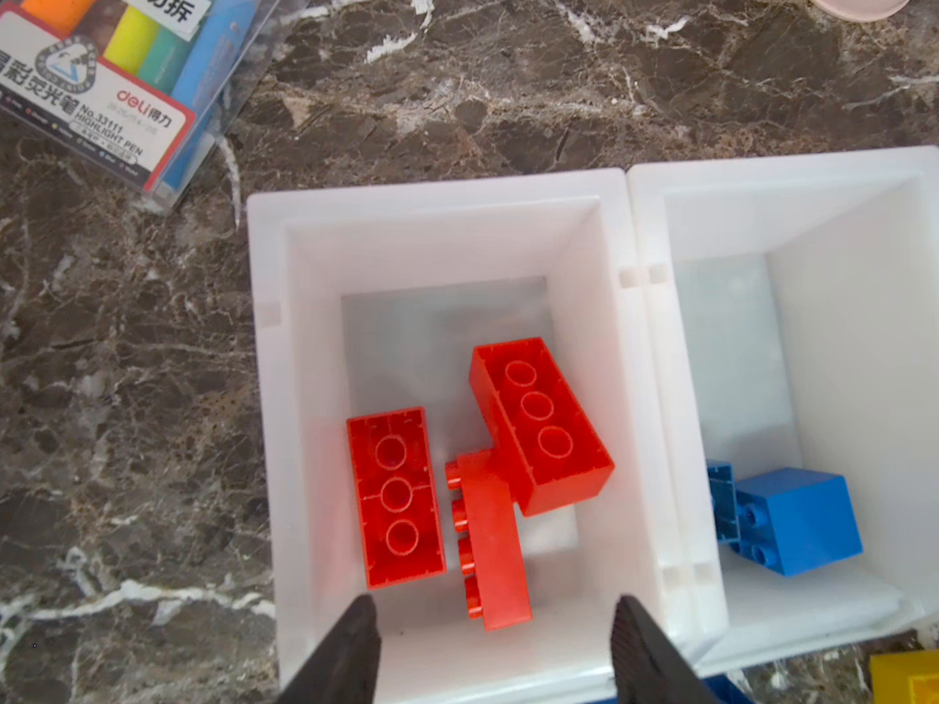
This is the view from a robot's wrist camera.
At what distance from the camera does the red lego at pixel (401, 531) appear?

0.182 m

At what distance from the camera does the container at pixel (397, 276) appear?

0.193 m

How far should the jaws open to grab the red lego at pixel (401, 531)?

0.031 m

